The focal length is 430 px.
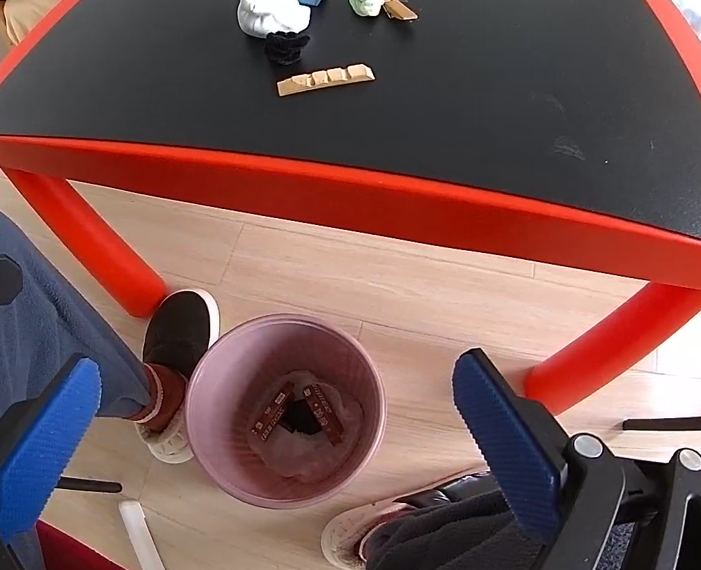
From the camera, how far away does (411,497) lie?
0.510 meters

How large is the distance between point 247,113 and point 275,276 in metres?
0.491

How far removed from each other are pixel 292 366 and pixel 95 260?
318 mm

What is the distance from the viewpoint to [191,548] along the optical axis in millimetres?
528

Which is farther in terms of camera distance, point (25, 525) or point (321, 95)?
point (321, 95)

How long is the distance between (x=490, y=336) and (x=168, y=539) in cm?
58.8

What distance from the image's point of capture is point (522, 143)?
21.6cm

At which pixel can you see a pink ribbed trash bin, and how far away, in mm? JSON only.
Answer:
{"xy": [285, 410], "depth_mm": 597}

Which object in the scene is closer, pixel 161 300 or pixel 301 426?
pixel 301 426

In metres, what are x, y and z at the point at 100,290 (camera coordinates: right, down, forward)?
(-0.467, 0.019, 0.711)

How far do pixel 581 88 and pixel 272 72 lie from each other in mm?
210

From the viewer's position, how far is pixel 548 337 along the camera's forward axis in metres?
0.652

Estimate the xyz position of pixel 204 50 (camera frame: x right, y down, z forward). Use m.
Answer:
(-0.103, -0.172, 0.268)

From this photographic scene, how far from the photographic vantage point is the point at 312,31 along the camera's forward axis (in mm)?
268

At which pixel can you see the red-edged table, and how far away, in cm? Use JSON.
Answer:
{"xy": [413, 211], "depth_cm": 22.0}

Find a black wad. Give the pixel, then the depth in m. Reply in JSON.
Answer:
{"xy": [286, 45], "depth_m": 0.237}

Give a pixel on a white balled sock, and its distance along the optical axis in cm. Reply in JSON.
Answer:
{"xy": [271, 7], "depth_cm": 23.3}

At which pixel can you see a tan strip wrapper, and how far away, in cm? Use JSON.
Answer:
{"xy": [326, 79], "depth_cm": 23.9}

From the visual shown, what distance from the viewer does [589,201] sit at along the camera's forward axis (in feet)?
0.653

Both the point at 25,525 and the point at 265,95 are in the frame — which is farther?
the point at 265,95

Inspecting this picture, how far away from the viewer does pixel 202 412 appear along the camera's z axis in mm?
451

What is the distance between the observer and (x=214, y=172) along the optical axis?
0.747 feet
